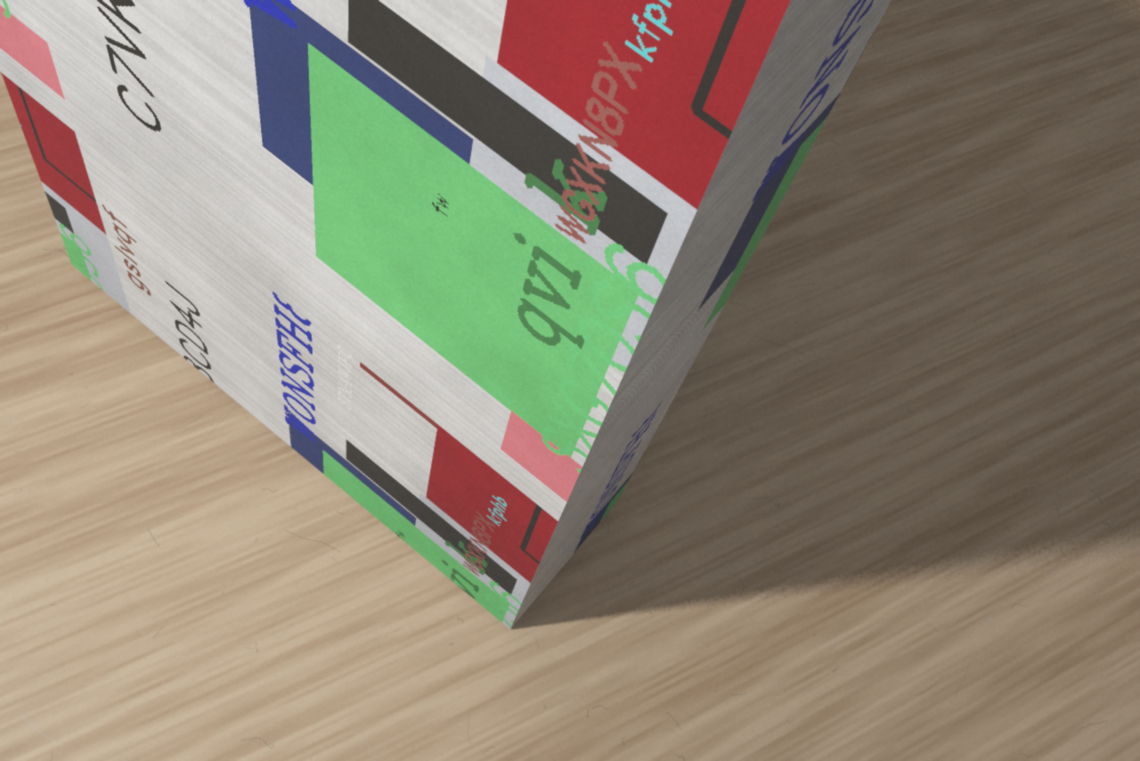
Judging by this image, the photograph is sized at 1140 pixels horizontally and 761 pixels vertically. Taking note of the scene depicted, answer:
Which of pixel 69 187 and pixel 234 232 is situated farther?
pixel 69 187

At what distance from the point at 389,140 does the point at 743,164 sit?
7.0cm

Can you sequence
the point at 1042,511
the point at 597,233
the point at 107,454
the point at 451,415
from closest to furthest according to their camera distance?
the point at 597,233
the point at 451,415
the point at 107,454
the point at 1042,511

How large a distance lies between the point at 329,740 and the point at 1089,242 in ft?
1.16

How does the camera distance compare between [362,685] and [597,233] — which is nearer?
[597,233]

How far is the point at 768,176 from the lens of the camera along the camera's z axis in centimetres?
21.6

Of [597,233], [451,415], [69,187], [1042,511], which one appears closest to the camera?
[597,233]

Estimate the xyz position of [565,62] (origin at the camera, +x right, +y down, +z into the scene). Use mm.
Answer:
(-1, -46, 175)

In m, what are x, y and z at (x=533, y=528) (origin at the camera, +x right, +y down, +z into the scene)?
(-0.009, 0.038, 0.308)

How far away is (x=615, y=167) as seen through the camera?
0.18 metres

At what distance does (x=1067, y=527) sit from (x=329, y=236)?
29.6cm

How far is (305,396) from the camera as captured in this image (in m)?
0.35

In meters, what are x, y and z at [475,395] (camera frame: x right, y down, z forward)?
(-0.022, 0.003, 0.274)

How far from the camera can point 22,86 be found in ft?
1.06

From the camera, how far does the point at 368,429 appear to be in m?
0.34

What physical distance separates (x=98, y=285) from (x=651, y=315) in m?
0.27

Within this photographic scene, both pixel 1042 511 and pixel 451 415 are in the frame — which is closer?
pixel 451 415

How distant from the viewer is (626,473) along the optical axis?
36.5cm

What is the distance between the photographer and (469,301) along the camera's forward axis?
0.24 metres

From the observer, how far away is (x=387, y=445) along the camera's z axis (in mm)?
335

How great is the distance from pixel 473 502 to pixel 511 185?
13.5cm

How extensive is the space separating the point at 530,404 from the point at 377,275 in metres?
0.04

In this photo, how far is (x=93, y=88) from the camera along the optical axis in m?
0.29
